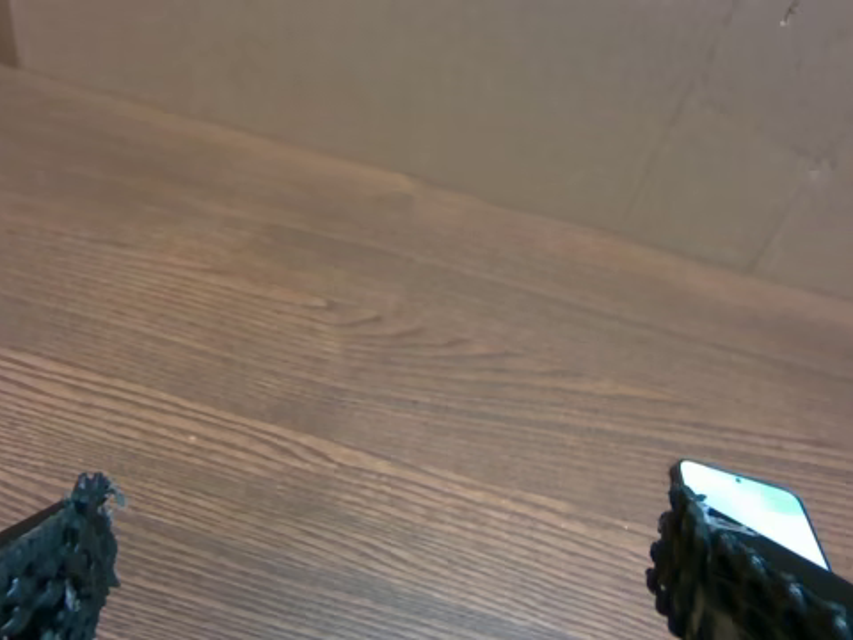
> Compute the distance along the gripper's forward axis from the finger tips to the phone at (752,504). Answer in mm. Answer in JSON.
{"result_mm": 178}
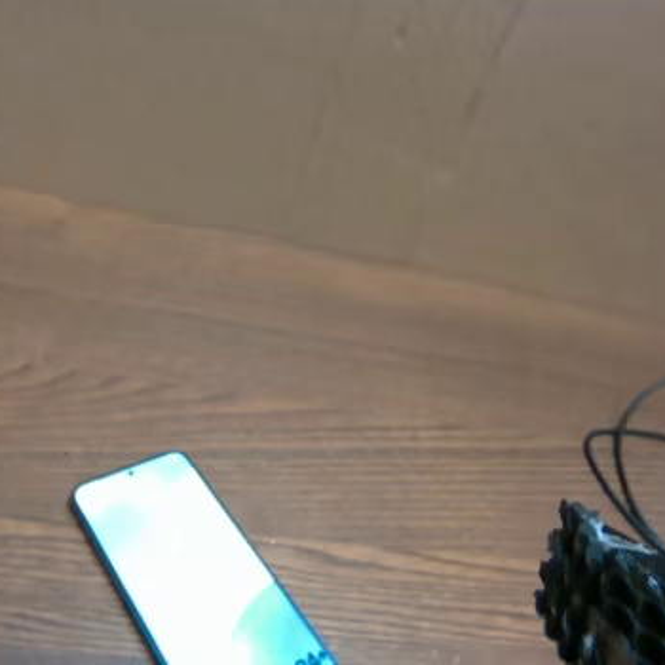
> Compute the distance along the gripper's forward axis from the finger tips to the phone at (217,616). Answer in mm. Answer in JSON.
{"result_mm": 143}
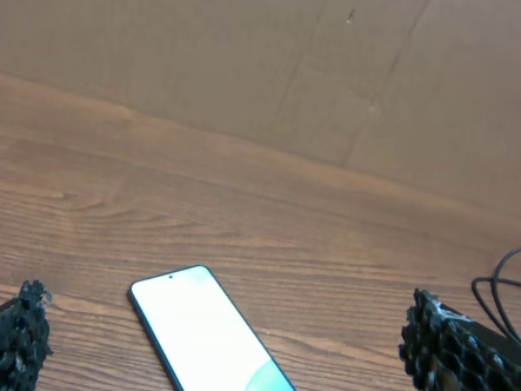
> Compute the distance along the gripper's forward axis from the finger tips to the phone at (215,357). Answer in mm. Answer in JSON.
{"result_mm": 118}
